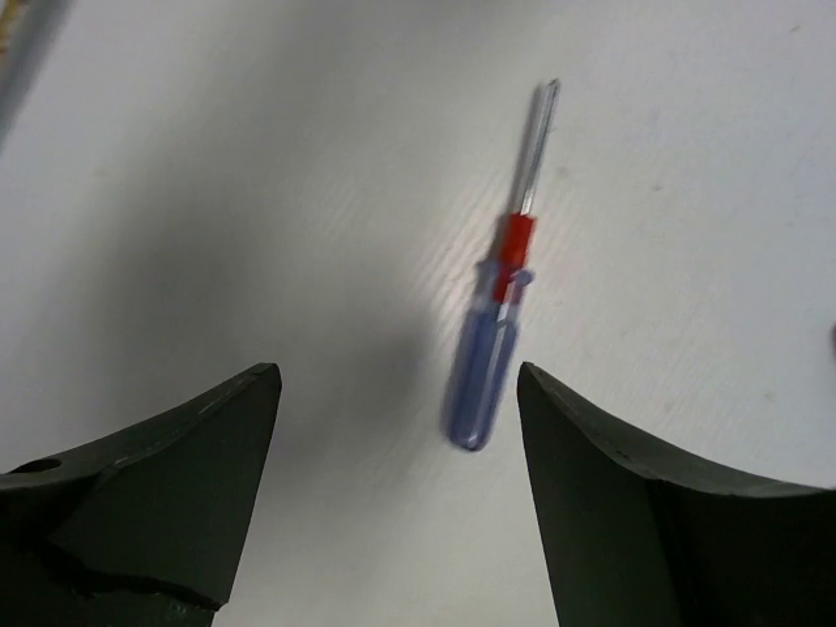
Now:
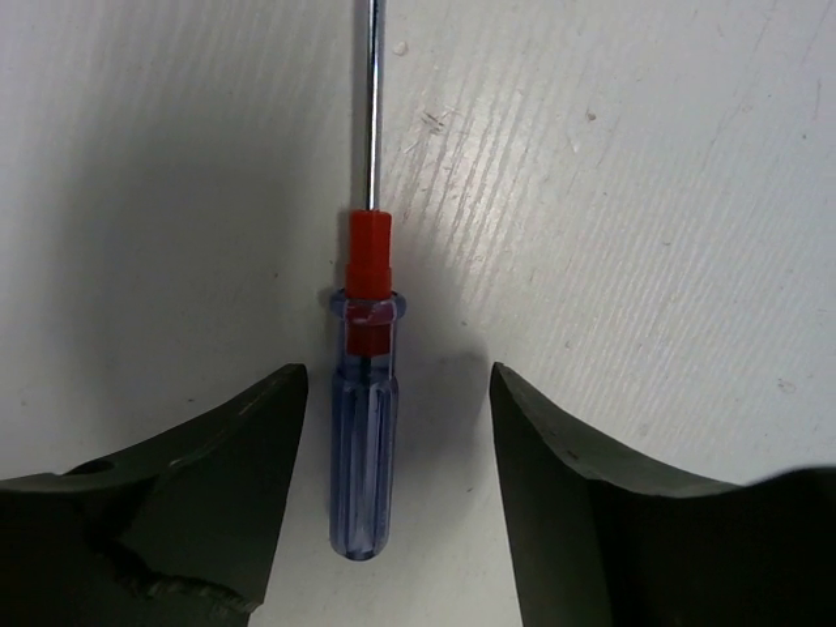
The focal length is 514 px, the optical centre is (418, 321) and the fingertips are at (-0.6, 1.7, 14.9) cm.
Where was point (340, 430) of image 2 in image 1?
[476, 351]
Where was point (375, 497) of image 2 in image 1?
[489, 405]
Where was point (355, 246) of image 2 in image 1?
[512, 234]
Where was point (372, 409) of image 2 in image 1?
[498, 342]
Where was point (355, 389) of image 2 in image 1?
[491, 326]
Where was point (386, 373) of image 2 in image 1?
[513, 320]
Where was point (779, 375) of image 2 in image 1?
[767, 387]
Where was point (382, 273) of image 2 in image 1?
[522, 255]
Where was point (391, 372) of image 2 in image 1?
[516, 319]
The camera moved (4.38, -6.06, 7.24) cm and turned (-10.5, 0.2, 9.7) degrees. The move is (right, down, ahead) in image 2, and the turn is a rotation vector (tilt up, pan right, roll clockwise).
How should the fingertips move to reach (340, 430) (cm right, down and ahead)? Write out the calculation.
In image 1: (476, 351)
Lens distortion: small
Without the rotation = (476, 351) rotated by (10.5, -0.2, -9.7) degrees = (471, 247)
Shift in y = 247 − 430 = -183 px
Pixels from centre = 247 − 321 = -74 px
Depth = (focal length × move down − pixels from centre × move ahead) ÷ shift = (514 × (-6.06) − (-74) × 7.24) ÷ (-183) = (-3114.84 − (-535.76)) ÷ (-183) = -2579.08 ÷ (-183) = 14.1 cm
Right of the camera = (x − centre x) × depth ÷ focal length = (340 − 418) × 14.1 ÷ 514 = -2.1 cm
Down from the camera = (y − centre y) × depth ÷ focal length = (430 − 321) × 14.1 ÷ 514 = 3.0 cm
From the fingertips = (right, down, depth) − fingertips = (-2.1, 3.0, 14.1) − (-0.6, 1.7, 14.9) = (-1.5, 1.3, -0.8) cm
Between the fingers? yes
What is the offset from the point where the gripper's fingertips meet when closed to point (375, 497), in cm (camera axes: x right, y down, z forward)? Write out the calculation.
In image 1: (489, 405)
Lens distortion: small
Without the rotation = (489, 405) rotated by (10.5, -0.2, -9.7) degrees = (491, 298)
Shift in y = 298 − 497 = -199 px
Pixels from centre = 298 − 321 = -23 px
Depth = (focal length × move down − pixels from centre × move ahead) ÷ shift = (514 × (-6.06) − (-23) × 7.24) ÷ (-199) = (-3114.84 − (-166.52)) ÷ (-199) = -2948.32 ÷ (-199) = 14.8 cm
Right of the camera = (x − centre x) × depth ÷ focal length = (375 − 418) × 14.8 ÷ 514 = -1.2 cm
Down from the camera = (y − centre y) × depth ÷ focal length = (497 − 321) × 14.8 ÷ 514 = 5.1 cm
From the fingertips = (right, down, depth) − fingertips = (-1.2, 5.1, 14.8) − (-0.6, 1.7, 14.9) = (-0.6, 3.4, -0.1) cm
Between the fingers? no
